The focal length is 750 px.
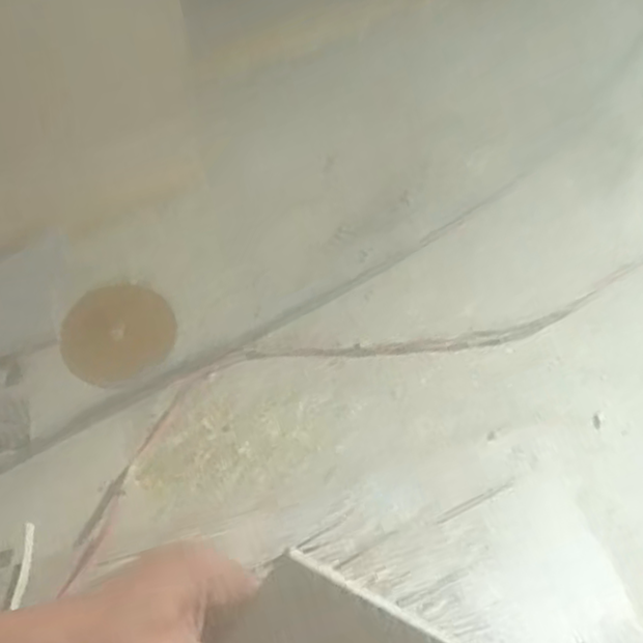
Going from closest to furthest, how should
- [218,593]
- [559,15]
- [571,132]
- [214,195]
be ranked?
1. [218,593]
2. [214,195]
3. [571,132]
4. [559,15]

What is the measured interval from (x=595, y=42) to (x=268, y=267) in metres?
0.53

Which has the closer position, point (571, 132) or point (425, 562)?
point (425, 562)

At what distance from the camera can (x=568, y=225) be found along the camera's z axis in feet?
2.50

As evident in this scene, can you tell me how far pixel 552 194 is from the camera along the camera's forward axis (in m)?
0.78

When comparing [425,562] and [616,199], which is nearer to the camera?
[425,562]

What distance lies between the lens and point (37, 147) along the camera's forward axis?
55.8 cm

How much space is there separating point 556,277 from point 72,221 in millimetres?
450

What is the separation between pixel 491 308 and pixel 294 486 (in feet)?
0.82

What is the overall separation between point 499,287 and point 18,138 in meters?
0.45

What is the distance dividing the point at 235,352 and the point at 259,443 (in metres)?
0.09

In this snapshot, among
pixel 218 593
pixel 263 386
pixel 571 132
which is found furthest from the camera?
pixel 571 132

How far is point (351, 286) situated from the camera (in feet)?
2.31

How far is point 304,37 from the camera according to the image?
3.191 ft

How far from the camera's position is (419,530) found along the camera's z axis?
1.891ft

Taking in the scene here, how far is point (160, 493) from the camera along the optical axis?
587 millimetres

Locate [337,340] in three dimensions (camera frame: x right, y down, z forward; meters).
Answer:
(0.013, 0.016, 0.677)

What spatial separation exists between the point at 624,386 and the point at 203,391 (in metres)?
0.36

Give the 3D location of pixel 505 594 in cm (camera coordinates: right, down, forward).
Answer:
(12.6, 18.9, 55.6)

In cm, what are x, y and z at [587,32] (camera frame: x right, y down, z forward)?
(33.3, -36.4, 94.4)

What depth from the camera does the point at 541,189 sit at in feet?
2.58

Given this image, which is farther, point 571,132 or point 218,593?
point 571,132

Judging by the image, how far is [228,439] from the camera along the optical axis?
0.62 m
